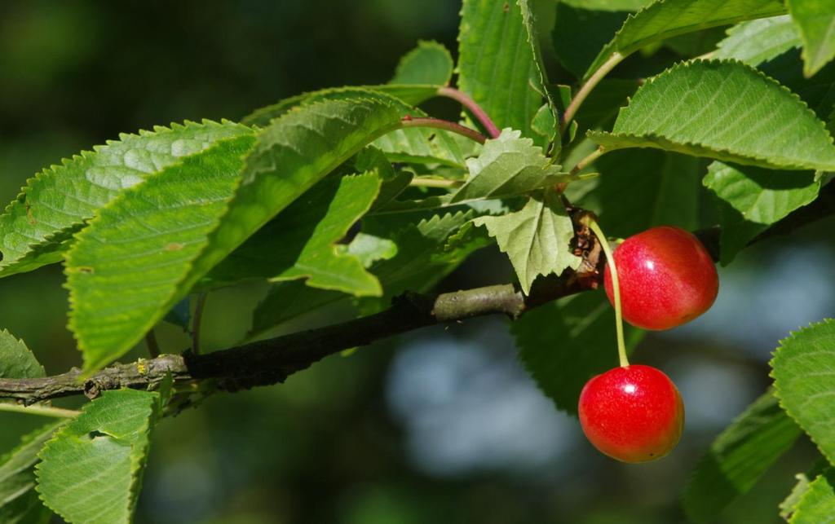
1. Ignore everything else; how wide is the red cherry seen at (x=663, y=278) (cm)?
Looks like 2.2cm.
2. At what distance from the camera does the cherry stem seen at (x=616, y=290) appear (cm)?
Depth: 26.9cm.
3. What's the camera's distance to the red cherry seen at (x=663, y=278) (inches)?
The camera is 10.3in from the red cherry seen at (x=663, y=278).
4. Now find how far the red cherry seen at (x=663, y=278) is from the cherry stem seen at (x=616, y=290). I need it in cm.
1.1cm
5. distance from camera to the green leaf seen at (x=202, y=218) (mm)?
Somewhere near 235mm.
